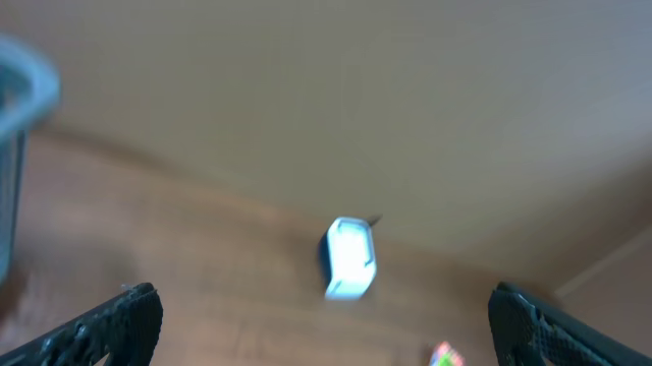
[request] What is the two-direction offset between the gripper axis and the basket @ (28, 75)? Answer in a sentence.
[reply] Aiming the tool tip at the basket @ (28, 75) without moving forward requires 0.263 metres to the left and 0.031 metres up.
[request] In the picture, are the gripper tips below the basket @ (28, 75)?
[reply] Yes.
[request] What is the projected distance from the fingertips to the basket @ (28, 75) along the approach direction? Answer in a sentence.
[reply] The along-axis distance from the fingertips to the basket @ (28, 75) works out to 0.229 metres.
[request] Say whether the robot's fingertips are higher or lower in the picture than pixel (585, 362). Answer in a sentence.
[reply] The robot's fingertips are higher in the picture.
